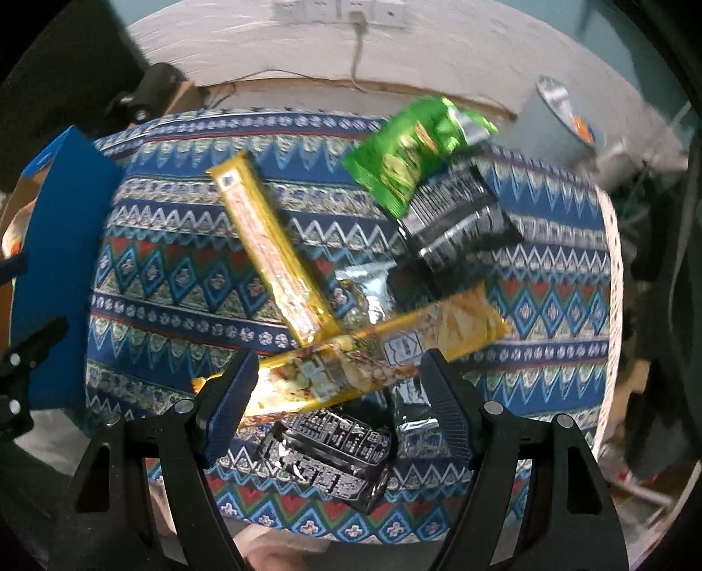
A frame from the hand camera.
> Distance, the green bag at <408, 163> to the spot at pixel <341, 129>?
86 millimeters
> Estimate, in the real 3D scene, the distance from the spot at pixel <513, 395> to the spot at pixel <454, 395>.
194 millimeters
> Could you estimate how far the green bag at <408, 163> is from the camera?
187 millimeters
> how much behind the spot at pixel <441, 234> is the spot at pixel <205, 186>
38 millimeters
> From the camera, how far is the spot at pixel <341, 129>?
229 millimeters
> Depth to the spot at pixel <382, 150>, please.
190 millimeters
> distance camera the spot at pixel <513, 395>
204 millimeters
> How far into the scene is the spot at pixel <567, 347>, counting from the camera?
201 millimeters
